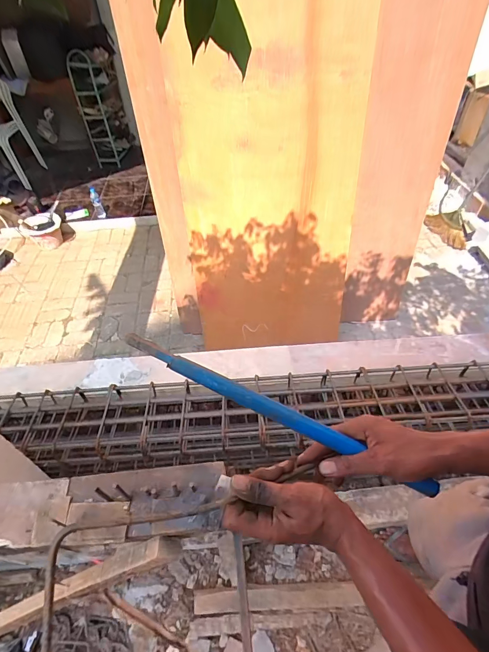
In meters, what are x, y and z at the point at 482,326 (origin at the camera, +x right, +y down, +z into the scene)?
(1.464, 0.003, 2.136)

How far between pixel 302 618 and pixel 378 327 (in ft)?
5.045

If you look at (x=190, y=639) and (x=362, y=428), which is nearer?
(x=362, y=428)

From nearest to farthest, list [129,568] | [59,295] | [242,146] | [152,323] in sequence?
[129,568] < [242,146] < [152,323] < [59,295]

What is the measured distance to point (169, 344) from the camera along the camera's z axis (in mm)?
2129

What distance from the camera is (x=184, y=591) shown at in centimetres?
120.7

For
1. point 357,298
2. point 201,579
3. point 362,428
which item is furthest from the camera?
point 357,298

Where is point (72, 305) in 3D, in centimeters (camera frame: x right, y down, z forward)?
(-128.7, -15.8, 258.9)

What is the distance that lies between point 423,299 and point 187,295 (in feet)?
5.077

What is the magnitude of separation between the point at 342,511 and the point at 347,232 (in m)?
1.526

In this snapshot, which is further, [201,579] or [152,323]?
[152,323]

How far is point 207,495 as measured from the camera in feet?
2.199

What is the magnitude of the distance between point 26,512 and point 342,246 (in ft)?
5.205

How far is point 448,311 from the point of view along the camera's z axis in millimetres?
2227

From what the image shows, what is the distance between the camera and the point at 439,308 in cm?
225.7

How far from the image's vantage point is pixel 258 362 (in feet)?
4.753

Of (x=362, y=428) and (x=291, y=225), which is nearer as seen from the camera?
(x=362, y=428)

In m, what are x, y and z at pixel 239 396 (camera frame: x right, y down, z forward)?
(-0.006, 0.084, 0.415)

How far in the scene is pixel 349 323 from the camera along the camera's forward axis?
2.171m

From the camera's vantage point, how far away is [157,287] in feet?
8.736

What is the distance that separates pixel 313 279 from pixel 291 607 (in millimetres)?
1338

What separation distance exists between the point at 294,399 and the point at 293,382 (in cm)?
6.0

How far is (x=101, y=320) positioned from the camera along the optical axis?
2380 mm
